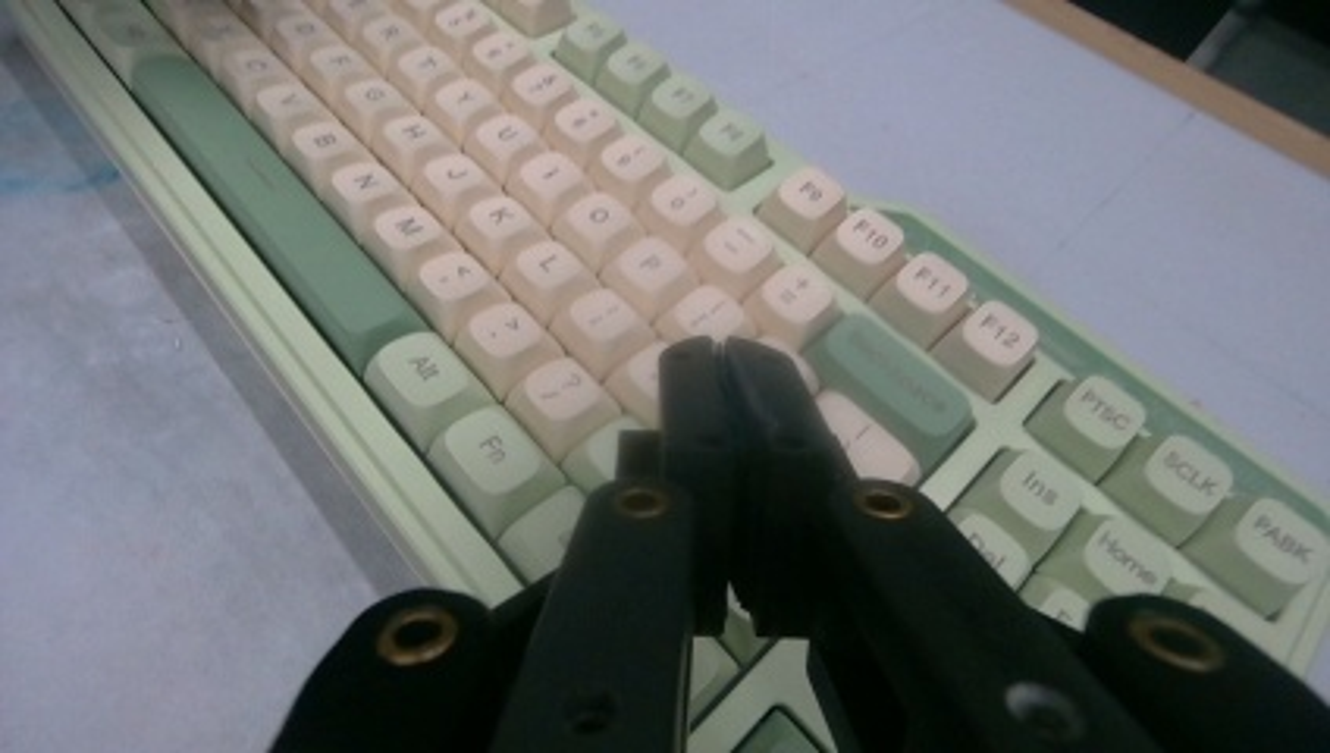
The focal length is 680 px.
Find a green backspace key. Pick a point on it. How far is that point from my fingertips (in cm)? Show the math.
Where the fingertips would meet: at (717, 416), depth ~ 11.2 cm
Green backspace key: at (889, 381), depth ~ 14.6 cm
Forward = object depth - fingertip depth = 14.6 - 11.2 = 3.4 cm
Right of the fingertips ~ 3.9 cm
Down from the fingertips ~ -0.5 cm
Distance = sqrt(forward**2 + right**2 + down**2) = sqrt(3.4**2 + 3.9**2 + (-0.5)**2) = 5.2 cm
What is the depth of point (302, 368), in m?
0.14
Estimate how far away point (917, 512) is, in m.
0.07
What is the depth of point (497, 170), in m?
0.17
